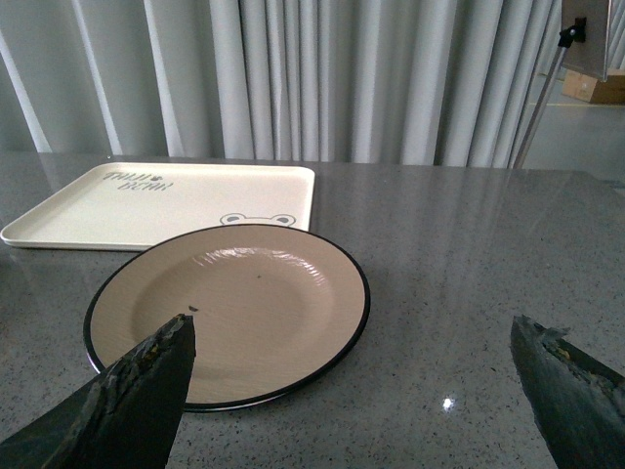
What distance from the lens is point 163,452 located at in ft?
0.288

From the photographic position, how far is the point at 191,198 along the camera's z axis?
0.575 metres

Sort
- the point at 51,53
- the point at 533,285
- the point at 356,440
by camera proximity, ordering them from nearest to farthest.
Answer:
1. the point at 356,440
2. the point at 533,285
3. the point at 51,53

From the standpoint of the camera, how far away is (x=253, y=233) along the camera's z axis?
15.83 inches

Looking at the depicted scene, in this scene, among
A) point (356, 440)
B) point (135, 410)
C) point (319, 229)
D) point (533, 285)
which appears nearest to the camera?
point (135, 410)

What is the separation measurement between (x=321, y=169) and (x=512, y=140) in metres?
0.344

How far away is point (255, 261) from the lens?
38.8 centimetres

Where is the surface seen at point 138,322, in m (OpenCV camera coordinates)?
(-0.138, 0.066, 0.305)

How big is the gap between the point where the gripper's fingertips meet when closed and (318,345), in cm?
19.3

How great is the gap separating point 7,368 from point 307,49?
56.5cm

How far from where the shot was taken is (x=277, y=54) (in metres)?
0.628

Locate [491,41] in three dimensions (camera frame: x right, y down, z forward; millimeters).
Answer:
(282, -312, 608)

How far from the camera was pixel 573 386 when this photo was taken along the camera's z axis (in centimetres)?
7.7

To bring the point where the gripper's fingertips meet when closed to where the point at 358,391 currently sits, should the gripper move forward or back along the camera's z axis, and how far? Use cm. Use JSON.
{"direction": "forward", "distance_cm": 18.8}

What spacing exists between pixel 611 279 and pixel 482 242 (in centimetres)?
13.6

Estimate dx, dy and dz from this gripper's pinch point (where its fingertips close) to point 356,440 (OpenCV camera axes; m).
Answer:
(0.021, 0.110, 0.155)

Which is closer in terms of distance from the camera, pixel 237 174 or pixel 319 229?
pixel 319 229

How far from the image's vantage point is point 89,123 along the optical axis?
754 millimetres

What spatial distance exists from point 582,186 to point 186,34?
711 millimetres

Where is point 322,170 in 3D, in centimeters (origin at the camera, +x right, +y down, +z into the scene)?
(1.8, -12.1, 68.7)

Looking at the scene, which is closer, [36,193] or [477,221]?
[477,221]

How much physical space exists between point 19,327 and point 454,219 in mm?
509

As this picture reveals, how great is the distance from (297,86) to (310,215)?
264mm

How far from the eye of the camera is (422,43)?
62.7 cm

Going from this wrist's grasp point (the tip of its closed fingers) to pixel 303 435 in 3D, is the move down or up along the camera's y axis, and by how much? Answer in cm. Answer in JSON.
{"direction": "down", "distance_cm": 10.8}

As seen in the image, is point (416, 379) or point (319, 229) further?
point (319, 229)

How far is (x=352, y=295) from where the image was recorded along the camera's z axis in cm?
32.4
